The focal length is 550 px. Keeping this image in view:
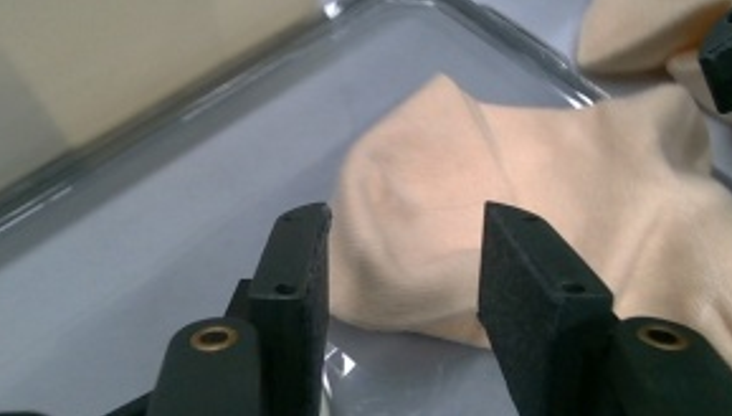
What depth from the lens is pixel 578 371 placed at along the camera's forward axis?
65 millimetres

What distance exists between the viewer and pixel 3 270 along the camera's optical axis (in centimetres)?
15.2

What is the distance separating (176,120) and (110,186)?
0.030 metres

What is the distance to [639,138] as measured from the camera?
0.468 feet

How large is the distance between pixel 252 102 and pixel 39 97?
2.51 inches

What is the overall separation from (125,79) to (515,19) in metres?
0.141

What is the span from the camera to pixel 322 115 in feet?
0.602

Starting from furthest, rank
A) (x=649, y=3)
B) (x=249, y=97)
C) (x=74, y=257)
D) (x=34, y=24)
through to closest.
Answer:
(x=649, y=3), (x=249, y=97), (x=74, y=257), (x=34, y=24)

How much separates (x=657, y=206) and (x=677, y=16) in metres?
0.083

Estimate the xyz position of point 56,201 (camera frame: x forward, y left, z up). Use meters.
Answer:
(0.163, 0.094, 0.002)

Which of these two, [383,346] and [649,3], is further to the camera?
[649,3]

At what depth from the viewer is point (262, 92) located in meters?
0.188

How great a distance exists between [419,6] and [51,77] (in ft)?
0.429

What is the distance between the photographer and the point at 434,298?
0.386ft

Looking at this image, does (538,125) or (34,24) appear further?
(538,125)

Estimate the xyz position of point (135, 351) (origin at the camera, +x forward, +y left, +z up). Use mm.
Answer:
(141, 60, -37)

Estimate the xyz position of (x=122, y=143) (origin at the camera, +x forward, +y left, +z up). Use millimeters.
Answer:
(172, 77, 20)

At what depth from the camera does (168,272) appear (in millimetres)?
153

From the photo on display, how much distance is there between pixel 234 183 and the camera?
0.168m

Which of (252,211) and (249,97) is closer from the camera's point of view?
(252,211)

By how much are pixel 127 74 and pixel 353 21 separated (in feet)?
0.278

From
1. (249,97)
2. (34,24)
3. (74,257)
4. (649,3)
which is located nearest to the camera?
(34,24)

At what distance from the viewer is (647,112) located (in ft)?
0.475
